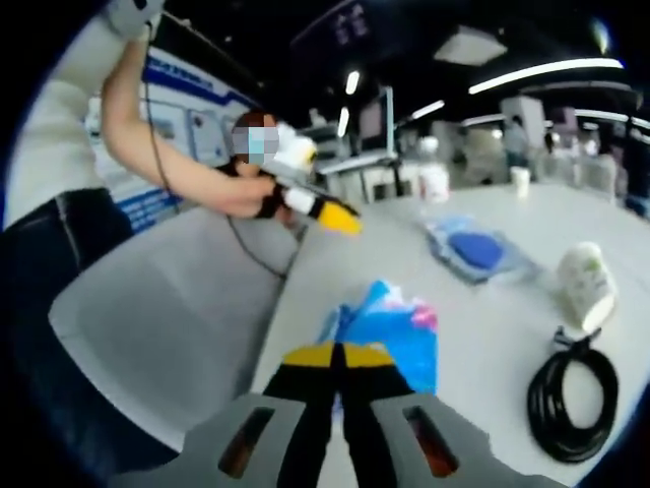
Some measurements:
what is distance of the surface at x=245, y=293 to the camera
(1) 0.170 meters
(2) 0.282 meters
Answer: (2) 0.282 meters
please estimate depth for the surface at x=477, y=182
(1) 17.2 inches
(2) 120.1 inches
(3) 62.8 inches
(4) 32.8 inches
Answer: (2) 120.1 inches
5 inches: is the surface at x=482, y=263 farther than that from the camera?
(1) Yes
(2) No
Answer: (1) Yes
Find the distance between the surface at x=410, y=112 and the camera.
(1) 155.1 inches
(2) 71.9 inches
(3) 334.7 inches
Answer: (1) 155.1 inches
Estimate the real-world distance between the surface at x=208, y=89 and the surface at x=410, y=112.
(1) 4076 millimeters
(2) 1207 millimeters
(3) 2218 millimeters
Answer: (1) 4076 millimeters
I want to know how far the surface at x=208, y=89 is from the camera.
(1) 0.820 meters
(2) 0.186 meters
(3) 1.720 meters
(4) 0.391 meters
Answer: (3) 1.720 meters
